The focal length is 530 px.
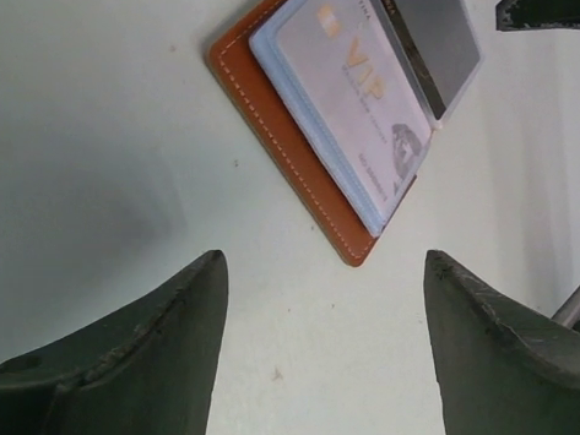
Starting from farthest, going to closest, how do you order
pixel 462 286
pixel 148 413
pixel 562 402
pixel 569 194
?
pixel 569 194
pixel 462 286
pixel 148 413
pixel 562 402

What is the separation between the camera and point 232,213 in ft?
0.574

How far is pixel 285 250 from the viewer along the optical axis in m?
0.191

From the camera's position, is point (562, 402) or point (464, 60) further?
point (464, 60)

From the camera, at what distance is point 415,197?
0.827 feet

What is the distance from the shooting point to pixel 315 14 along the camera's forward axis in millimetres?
186

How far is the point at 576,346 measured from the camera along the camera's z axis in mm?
79

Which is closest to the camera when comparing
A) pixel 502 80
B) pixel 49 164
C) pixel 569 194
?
pixel 49 164

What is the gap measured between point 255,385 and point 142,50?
113 mm

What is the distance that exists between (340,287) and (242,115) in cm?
8.1

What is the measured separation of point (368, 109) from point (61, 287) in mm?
127

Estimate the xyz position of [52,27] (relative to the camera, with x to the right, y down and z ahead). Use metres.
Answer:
(-0.059, -0.048, 0.135)

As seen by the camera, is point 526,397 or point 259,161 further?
point 259,161

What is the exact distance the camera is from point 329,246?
8.22 inches

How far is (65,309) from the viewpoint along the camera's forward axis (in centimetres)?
13.9

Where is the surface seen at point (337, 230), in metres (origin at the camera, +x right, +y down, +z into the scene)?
(0.019, 0.005, 0.204)

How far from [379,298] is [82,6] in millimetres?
160

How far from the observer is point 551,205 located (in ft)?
1.249

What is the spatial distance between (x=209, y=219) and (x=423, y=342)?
141 millimetres

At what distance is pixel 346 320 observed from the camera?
216mm

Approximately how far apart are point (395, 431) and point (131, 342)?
0.613 feet

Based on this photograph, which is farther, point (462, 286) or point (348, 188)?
point (348, 188)

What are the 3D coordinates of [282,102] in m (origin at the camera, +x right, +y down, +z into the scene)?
(-0.002, -0.040, 0.182)
